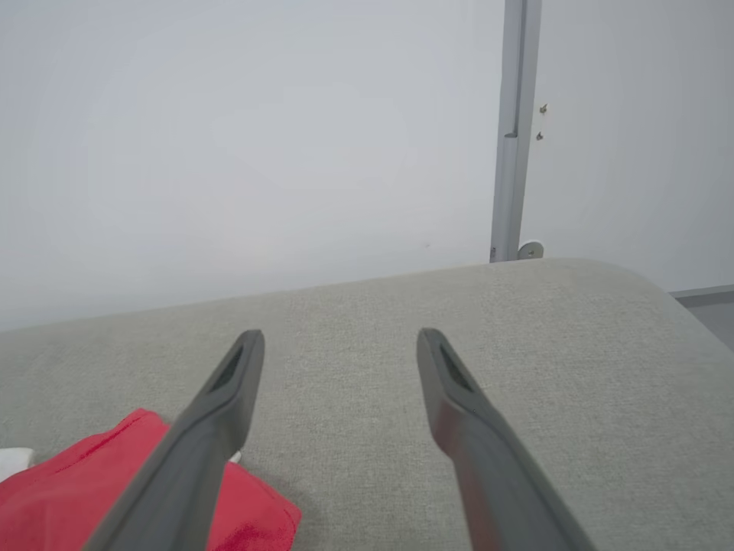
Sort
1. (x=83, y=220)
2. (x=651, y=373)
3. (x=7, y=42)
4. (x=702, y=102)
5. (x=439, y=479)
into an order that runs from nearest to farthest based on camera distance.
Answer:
1. (x=439, y=479)
2. (x=651, y=373)
3. (x=7, y=42)
4. (x=83, y=220)
5. (x=702, y=102)

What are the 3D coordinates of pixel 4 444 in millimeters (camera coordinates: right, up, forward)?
(-338, -158, 315)

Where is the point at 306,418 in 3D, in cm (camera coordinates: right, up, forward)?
(-4.9, -11.7, 30.7)

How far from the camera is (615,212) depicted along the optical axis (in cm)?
70.1

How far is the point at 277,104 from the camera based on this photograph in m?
0.498

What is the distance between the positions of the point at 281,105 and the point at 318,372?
35.8 cm

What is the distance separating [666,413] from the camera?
295mm

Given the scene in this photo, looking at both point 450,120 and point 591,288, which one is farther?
point 450,120

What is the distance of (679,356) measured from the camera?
0.342 m

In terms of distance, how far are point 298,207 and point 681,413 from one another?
48.4cm

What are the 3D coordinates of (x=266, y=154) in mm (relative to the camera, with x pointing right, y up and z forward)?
(-143, 171, 529)

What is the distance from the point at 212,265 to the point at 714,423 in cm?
61.4

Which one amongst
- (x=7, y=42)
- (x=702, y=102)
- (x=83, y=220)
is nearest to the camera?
(x=7, y=42)

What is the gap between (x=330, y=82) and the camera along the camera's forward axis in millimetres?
492

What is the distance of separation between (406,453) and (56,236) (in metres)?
0.624

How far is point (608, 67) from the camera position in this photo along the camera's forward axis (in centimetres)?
57.2

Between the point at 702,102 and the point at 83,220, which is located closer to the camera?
the point at 83,220

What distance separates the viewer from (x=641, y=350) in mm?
349

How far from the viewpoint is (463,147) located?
0.554 m

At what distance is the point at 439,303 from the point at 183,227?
40.7 centimetres

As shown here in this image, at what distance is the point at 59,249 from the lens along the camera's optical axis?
570 millimetres

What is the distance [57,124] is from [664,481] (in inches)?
29.11

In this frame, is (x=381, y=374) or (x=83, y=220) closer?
(x=381, y=374)
